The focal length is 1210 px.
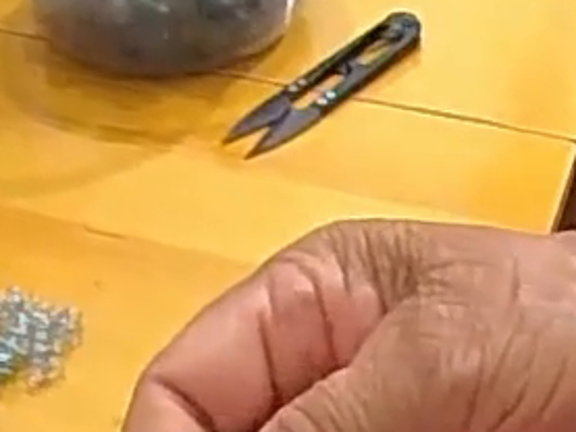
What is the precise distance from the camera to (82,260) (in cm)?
41.6

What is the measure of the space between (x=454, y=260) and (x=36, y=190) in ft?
0.784

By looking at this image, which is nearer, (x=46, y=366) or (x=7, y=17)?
(x=46, y=366)

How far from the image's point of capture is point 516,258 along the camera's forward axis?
0.786 ft

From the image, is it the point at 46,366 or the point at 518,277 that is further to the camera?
the point at 46,366

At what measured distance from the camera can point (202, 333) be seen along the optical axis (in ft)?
0.813

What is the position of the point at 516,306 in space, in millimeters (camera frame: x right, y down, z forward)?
(44, 18, 231)

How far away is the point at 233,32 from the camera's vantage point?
1.586 ft

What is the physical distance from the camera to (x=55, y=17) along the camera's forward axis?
20.08 inches

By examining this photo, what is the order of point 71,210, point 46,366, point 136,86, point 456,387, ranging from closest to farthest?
point 456,387, point 46,366, point 71,210, point 136,86

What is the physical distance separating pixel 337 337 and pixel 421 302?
0.066ft

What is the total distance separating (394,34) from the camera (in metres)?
0.499

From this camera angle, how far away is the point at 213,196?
0.439 meters

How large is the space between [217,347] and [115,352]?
0.143 meters

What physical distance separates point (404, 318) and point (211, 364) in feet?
0.135

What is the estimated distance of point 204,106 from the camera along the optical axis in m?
0.477

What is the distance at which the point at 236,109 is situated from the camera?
47.4cm

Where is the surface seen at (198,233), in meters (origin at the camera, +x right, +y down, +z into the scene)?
(-0.031, 0.006, 0.422)

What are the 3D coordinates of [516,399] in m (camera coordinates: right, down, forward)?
(0.043, 0.035, 0.226)

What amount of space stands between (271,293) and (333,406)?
0.031 m

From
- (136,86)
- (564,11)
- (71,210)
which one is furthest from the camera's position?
(564,11)

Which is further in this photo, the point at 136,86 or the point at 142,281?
the point at 136,86

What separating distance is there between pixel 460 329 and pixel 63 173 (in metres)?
0.252
